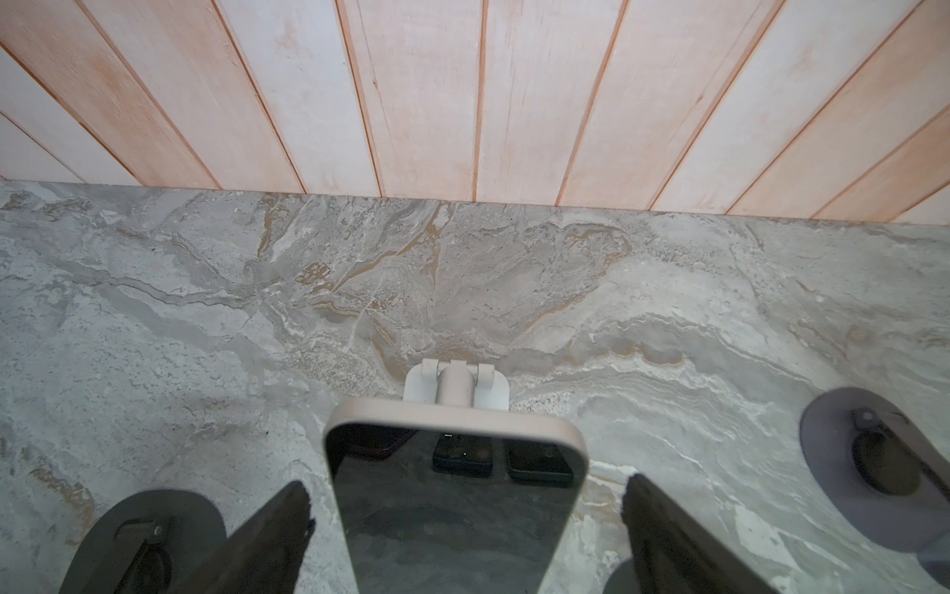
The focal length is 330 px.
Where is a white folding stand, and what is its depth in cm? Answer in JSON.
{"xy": [486, 386], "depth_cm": 21.3}
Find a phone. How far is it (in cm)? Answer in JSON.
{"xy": [463, 452], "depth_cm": 8.4}
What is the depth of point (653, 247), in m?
0.265
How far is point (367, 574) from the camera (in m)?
0.124
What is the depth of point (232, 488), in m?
0.195
